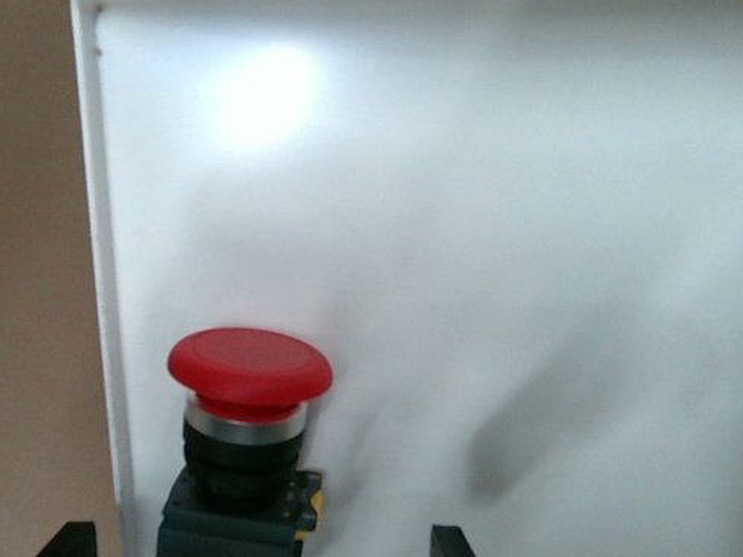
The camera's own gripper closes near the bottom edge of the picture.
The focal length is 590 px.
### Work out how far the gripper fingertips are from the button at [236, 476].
2.3 centimeters

